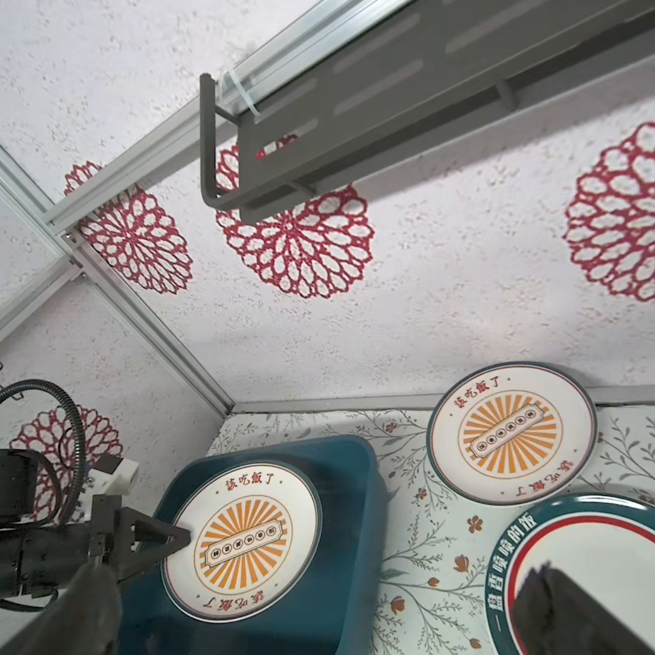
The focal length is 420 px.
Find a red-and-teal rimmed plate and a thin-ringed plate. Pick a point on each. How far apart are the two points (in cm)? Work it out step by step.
Red-and-teal rimmed plate: at (633, 555), depth ≈ 34.6 cm
Thin-ringed plate: at (511, 439), depth ≈ 47.3 cm
Offset across the image ≈ 7.9 cm
Depth offset = 47.3 - 34.6 = 12.7 cm
Straight-line distance = √(offset across the image² + depth offset²) = √(7.9² + 12.7²) = 15.0 cm
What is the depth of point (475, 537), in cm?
42.9
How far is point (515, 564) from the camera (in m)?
0.383
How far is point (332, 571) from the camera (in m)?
0.479
